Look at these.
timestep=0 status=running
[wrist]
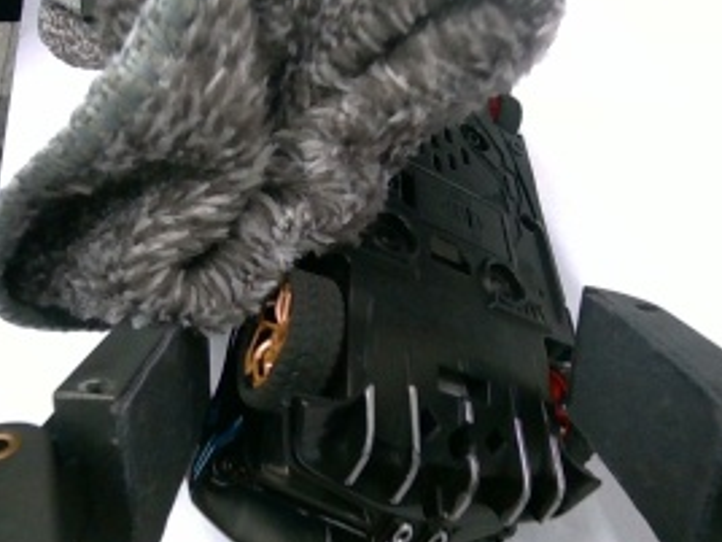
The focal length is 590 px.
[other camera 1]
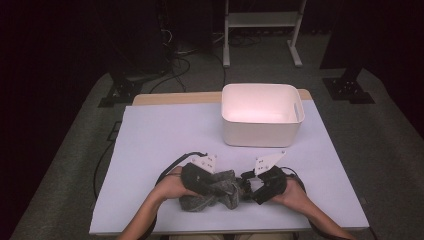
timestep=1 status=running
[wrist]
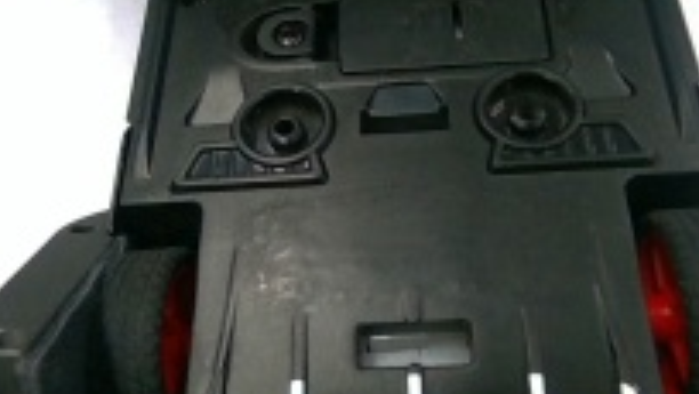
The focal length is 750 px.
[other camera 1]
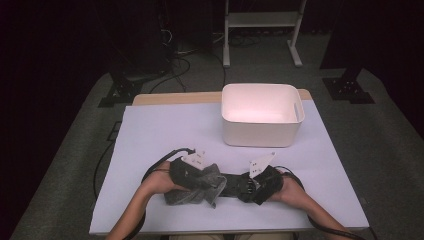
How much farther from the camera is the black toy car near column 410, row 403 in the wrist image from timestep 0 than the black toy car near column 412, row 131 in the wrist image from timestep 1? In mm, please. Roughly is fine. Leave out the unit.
22
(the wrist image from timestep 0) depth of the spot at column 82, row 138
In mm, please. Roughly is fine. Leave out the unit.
80
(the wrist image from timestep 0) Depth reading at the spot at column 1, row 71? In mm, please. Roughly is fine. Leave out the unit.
1390
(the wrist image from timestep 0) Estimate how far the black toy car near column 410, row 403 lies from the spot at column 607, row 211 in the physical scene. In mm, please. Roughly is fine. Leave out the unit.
97
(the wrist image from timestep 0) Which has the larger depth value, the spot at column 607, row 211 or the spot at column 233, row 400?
spot at column 607, row 211
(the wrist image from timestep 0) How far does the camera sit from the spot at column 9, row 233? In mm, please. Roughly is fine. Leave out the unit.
90
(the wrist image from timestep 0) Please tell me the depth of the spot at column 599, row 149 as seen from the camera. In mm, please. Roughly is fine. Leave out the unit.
180
